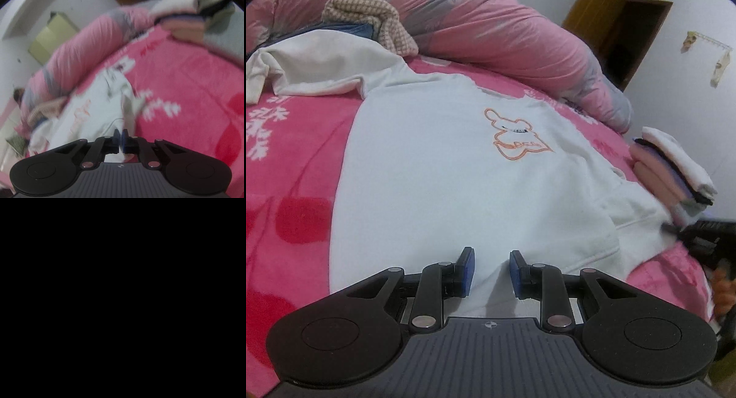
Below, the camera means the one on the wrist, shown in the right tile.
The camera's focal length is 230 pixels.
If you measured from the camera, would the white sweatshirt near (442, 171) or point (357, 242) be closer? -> point (357, 242)
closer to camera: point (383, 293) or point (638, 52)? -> point (383, 293)
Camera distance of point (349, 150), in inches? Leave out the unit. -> 7.1
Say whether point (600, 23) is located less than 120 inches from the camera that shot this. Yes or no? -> Yes
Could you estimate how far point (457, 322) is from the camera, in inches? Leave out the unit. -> 2.4
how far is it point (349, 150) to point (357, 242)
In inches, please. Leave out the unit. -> 4.1
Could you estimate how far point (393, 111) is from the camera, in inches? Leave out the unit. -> 10.1
